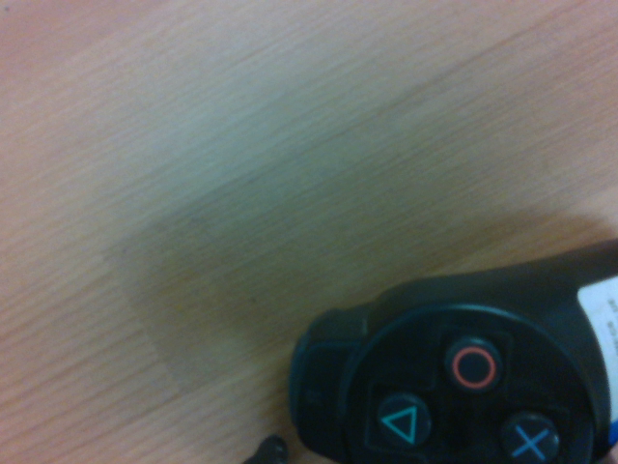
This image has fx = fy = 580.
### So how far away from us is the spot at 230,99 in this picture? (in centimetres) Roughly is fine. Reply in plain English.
The depth of the spot at 230,99 is 13cm.

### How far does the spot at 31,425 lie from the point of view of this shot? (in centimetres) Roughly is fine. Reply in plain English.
The spot at 31,425 lies at roughly 14cm from the camera.

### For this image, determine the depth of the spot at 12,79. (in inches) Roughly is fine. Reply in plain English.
The spot at 12,79 lies at roughly 5in from the camera.

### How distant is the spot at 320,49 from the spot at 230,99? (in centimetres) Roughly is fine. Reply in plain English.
Going straight from the spot at 230,99 to the spot at 320,49 covers 2cm.

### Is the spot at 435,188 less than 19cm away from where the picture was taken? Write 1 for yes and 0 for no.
1

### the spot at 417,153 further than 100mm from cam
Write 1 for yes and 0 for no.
1

